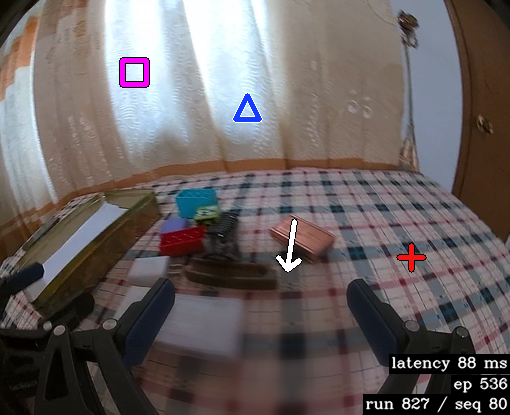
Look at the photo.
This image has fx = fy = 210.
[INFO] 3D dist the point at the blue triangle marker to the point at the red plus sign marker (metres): 0.413
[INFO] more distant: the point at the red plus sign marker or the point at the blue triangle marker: point at the blue triangle marker
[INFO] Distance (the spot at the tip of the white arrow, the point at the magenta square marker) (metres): 0.576
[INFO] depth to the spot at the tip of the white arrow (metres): 0.218
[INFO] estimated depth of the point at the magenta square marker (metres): 0.391
